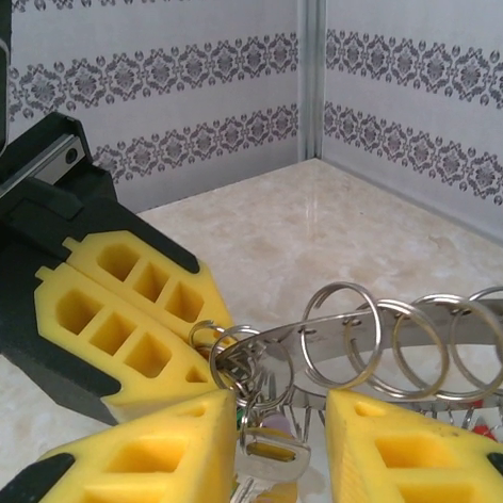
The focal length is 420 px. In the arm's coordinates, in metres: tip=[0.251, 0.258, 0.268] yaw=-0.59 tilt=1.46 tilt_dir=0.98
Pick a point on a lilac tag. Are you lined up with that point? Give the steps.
Lilac tag: pixel (276, 423)
Going straight down, the gripper lands: below the image
Gap right in the image ≈ -0.002 m
Gap up in the image ≈ 0.019 m
Image right, in the arm's axes = (cos(yaw), sin(yaw)) = (cos(-0.59), sin(-0.59)) = (0.831, -0.556)
Image up, in the arm's axes = (-sin(yaw), cos(yaw)) = (0.556, 0.831)
Move = gap right × image right + gap up × image up = -0.002 × (0.831, -0.556) + 0.019 × (0.556, 0.831) = (0.009, 0.017) m
Goal = tip + move = (0.251, 0.258) + (0.009, 0.017) = (0.260, 0.275) m
Length of the move = √(0.009² + 0.017²) = 0.019 m
Lined up (within 0.02 m)? 0.019 < 0.02, so yes
